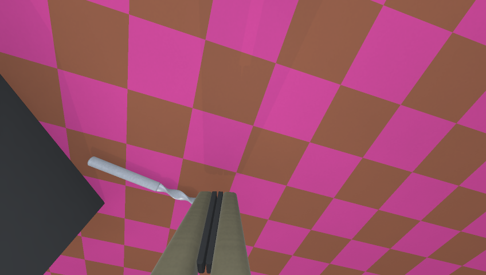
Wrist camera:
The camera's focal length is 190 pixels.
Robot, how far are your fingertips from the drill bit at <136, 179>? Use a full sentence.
The drill bit at <136, 179> sits 0.036 metres from the gripper's fingertips.
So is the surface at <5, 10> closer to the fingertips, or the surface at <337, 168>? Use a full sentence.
The fingertips lie closer to one of the surface at <5, 10> and the surface at <337, 168>: the surface at <337, 168>.
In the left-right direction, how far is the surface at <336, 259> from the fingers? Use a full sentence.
The off-center distance of the surface at <336, 259> from the gripper centerline is 0.065 metres to the right.
